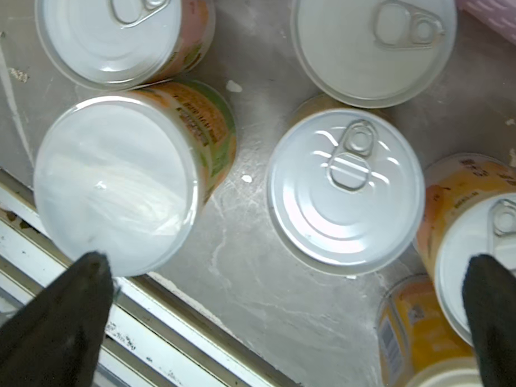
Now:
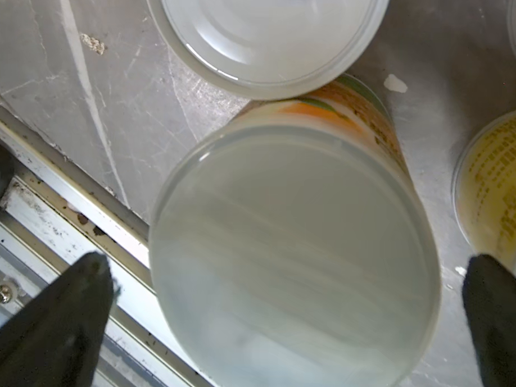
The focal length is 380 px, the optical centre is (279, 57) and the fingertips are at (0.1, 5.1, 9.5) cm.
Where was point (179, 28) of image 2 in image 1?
[63, 55]
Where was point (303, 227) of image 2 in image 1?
[121, 155]
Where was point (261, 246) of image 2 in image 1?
[98, 169]
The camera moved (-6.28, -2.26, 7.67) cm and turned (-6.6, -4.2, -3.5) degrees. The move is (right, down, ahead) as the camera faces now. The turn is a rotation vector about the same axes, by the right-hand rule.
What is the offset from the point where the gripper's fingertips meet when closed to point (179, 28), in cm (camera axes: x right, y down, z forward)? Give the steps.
Same point in image 1: (63, 55)
Lens distortion: small
Without the rotation = (63, 55) rotated by (6.6, 4.2, 3.5) degrees = (99, 0)
Parallax in x = 99 - 179 = -80 px
Pixels from centre = 99 - 279 = -180 px
Depth = (focal length · move right - pixels from centre · move ahead) / parallax = (380 · (-6.28) - (-180) · 7.67) / (-80) = (-2386.4 - (-1380.6)) / (-80) = -1005.8 / (-80) = 12.6 cm
Right of the camera = (x - centre x) · depth / focal length = (179 - 279) · 12.6 / 380 = -3.3 cm
Down from the camera = (y - centre y) · depth / focal length = (28 - 57) · 12.6 / 380 = -1.0 cm
Offset = (right, down, depth) - fingertips = (-3.3, -1.0, 12.6) - (0.1, 5.1, 9.5) = (-3.4, -6.1, 3.1) cm
Between the fingers? no
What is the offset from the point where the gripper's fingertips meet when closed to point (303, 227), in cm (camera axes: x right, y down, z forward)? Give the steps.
Same point in image 1: (121, 155)
Lens distortion: small
Without the rotation = (121, 155) rotated by (6.6, 4.2, 3.5) degrees = (152, 99)
Parallax in x = 152 - 303 = -151 px
Pixels from centre = 152 - 279 = -127 px
Depth = (focal length · move right - pixels from centre · move ahead) / parallax = (380 · (-6.28) - (-127) · 7.67) / (-151) = (-2386.4 - (-974.09)) / (-151) = -1412.31 / (-151) = 9.4 cm
Right of the camera ≈ 0.6 cm
Down from the camera ≈ 3.9 cm
Offset = (right, down, depth) - fingertips = (0.6, 3.9, 9.4) - (0.1, 5.1, 9.5) = (0.5, -1.2, -0.1) cm
Between the fingers? maybe
